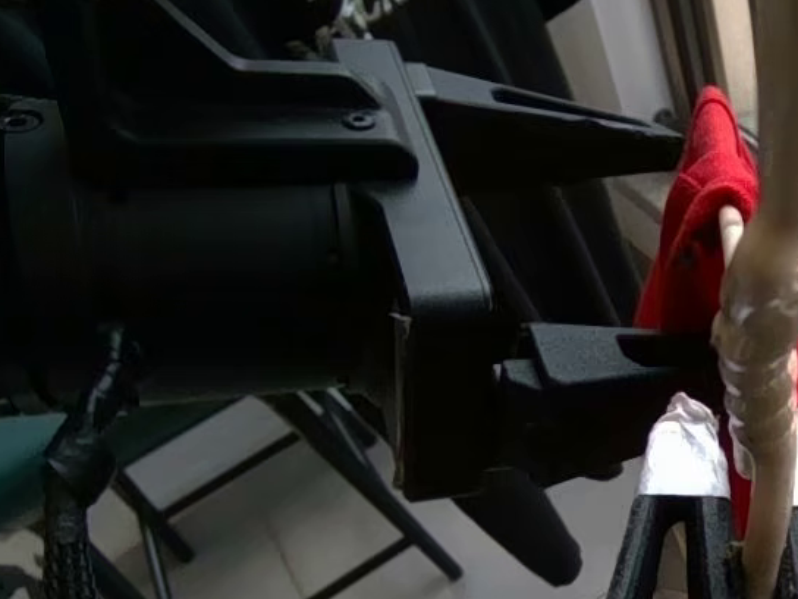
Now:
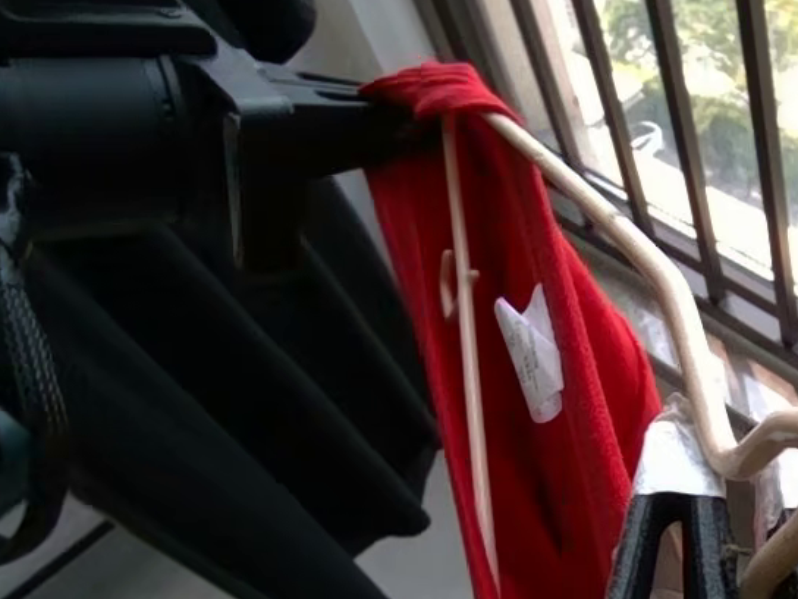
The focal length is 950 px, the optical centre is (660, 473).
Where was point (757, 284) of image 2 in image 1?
out of view
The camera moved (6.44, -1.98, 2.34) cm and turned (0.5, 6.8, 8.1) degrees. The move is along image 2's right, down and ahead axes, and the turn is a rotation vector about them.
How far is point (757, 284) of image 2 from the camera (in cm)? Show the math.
In image 1: out of view, so can't triangulate
Depth ≈ 122.7 cm
